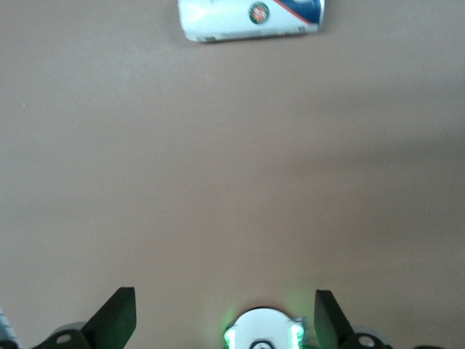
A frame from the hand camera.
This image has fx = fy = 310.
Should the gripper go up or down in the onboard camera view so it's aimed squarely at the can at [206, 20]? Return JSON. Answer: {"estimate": "up"}
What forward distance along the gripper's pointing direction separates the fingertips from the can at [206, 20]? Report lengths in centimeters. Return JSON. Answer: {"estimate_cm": 30.7}
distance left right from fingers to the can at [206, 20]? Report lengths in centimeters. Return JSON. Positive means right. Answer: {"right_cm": -4.6}
